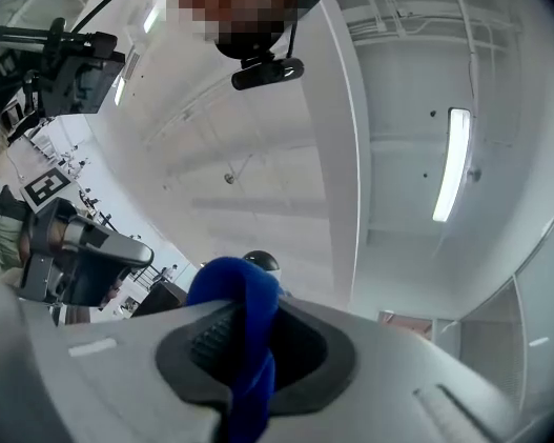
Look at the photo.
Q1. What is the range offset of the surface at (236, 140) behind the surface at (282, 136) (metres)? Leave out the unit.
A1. 0.42

